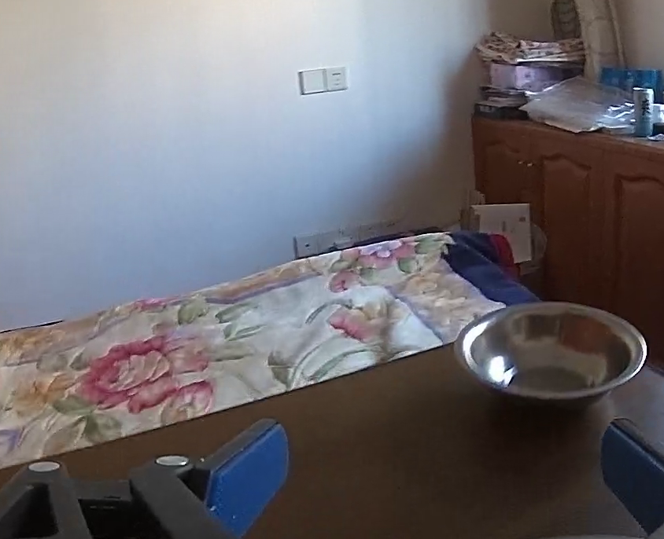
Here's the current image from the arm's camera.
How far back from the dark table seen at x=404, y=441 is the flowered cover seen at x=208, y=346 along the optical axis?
748 mm
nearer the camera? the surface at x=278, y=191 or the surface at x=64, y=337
the surface at x=64, y=337
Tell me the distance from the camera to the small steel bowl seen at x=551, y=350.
416 mm
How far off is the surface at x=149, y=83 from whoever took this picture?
1818 mm
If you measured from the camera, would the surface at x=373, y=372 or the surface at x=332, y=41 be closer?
the surface at x=373, y=372
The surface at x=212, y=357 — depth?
1071 mm
